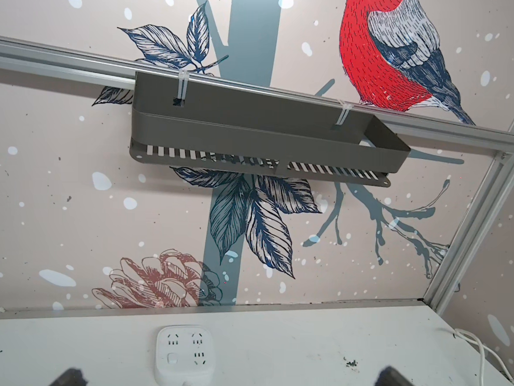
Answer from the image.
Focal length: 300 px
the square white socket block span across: 3.9 inches
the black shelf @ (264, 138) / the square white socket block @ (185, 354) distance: 13.8 inches
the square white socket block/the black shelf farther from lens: the square white socket block
